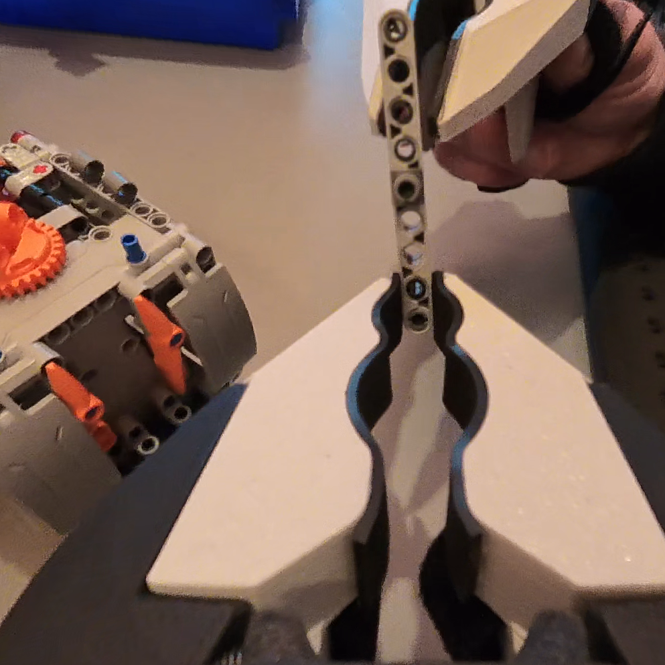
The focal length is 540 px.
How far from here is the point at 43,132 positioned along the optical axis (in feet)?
1.224

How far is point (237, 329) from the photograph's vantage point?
0.687 ft

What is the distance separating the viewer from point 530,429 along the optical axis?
81 mm

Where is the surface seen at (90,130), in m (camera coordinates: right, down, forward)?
(-0.147, -0.129, 0.376)

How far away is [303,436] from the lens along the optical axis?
86mm

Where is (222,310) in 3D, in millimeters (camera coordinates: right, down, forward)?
(-36, -8, 201)

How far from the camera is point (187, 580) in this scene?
6.7 cm

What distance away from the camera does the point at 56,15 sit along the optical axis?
0.432 m

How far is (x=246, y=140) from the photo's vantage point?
14.77 inches

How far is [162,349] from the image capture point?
0.654ft

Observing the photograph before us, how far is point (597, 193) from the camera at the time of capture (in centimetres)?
32.8

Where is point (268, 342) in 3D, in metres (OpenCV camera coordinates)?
(-0.028, 0.005, 0.283)
